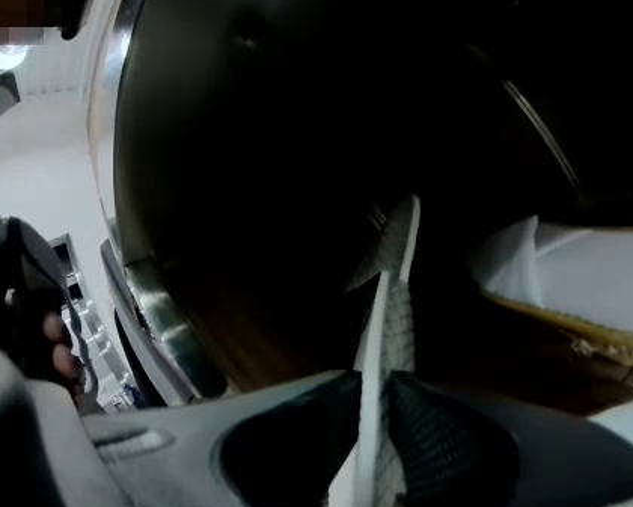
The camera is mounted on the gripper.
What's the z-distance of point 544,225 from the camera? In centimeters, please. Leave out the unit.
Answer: 13.6
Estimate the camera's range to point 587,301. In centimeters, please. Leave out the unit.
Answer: 6.6
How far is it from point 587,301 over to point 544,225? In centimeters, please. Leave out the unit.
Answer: 10.5
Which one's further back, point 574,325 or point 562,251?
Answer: point 562,251
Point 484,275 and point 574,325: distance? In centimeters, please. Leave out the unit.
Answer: 12.4
